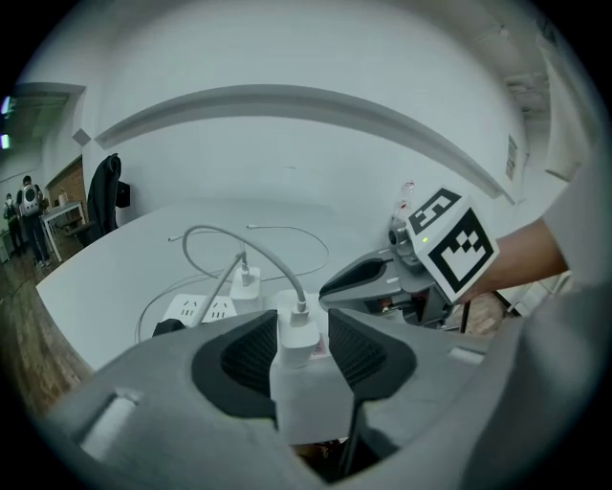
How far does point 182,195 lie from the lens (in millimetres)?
990

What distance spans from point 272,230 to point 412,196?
1.177 m

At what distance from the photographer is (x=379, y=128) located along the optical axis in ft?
2.688

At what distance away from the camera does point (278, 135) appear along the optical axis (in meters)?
0.850

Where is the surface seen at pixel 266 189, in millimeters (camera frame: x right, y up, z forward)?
(-288, 396, 1011)

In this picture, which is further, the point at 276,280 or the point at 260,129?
the point at 260,129

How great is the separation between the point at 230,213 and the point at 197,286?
0.471 m

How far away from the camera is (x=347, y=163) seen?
0.939 m

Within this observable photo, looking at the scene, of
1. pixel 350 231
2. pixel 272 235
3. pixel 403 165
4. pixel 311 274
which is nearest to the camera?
pixel 311 274

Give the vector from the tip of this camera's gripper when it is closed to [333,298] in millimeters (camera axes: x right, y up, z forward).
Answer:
(26, -15, 58)

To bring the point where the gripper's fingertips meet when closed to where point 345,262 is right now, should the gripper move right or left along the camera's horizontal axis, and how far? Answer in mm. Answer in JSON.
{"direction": "right", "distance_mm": 98}

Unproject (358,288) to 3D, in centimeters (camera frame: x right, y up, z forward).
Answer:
(6.1, -5.4, 15.8)

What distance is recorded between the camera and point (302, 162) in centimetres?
93.6

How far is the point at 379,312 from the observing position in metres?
0.148

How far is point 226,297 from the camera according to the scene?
188 mm

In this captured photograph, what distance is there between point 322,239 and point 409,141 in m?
1.151

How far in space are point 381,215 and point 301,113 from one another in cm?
97.8

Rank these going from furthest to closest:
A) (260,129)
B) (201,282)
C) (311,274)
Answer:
(260,129) → (311,274) → (201,282)

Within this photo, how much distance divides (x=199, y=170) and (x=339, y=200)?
1133 millimetres

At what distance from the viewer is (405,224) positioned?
0.154 m

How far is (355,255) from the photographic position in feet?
1.345

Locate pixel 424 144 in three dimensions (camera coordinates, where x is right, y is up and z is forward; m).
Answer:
(0.973, 0.800, 0.845)

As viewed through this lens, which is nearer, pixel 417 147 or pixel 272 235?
pixel 272 235

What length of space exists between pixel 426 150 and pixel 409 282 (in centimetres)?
141.8

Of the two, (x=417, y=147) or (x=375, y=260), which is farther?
(x=417, y=147)

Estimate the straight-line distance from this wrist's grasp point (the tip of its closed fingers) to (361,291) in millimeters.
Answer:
69
